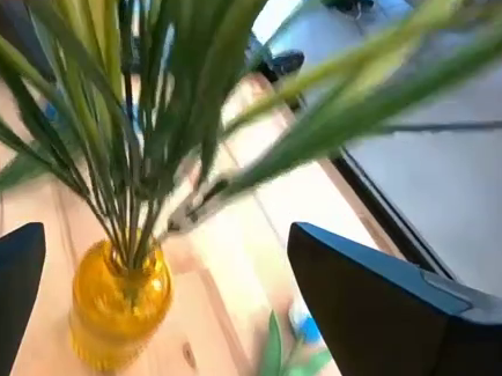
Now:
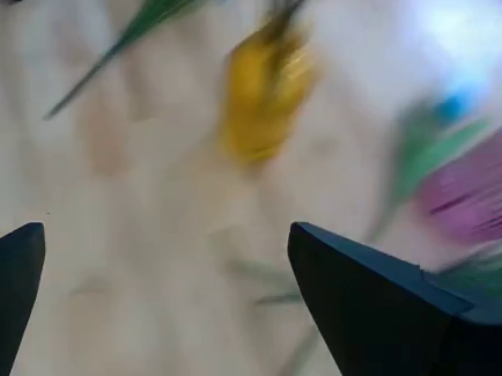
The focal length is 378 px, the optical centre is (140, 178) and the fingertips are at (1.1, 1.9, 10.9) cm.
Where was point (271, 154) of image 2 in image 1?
[124, 366]
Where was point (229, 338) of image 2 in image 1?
out of view
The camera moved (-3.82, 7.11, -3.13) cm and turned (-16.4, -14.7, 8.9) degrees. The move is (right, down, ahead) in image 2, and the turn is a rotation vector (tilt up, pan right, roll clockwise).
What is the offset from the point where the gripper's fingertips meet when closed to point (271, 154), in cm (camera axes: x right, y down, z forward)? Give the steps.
Same point in image 1: (124, 366)
Lens distortion: small
Without the rotation = (124, 366) rotated by (16.4, 14.7, -8.9) degrees = (239, 241)
Shift in y = 241 - 154 = 87 px
Pixels from centre = 241 - 178 = 63 px
Depth = (focal length * move down - pixels from centre * move ahead) / shift = (378 * 7.11 - 63 * (-3.13)) / 87 = (2687.58 - (-197.19)) / 87 = 2884.77 / 87 = 33.2 cm
Right of the camera = (x - centre x) * depth / focal length = (271 - 140) * 33.2 / 378 = 11.5 cm
Down from the camera = (y - centre y) * depth / focal length = (154 - 178) * 33.2 / 378 = -2.1 cm
From the fingertips = (right, down, depth) - fingertips = (11.5, -2.1, 33.2) - (1.1, 1.9, 10.9) = (10.4, -4.0, 22.3) cm
Between the fingers? no
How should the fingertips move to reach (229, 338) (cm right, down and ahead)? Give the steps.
Same point in image 1: out of view, so can't triangulate
Depth by eye: about 28.2 cm
Right of the camera = (x - centre x) * depth / focal length = (229 - 140) * 28.2 / 378 = 6.6 cm
Down from the camera = (y - centre y) * depth / focal length = (338 - 178) * 28.2 / 378 = 11.9 cm
From the fingertips = (right, down, depth) - fingertips = (6.6, 11.9, 28.2) - (1.1, 1.9, 10.9) = (5.5, 10.0, 17.3) cm
Between the fingers? no
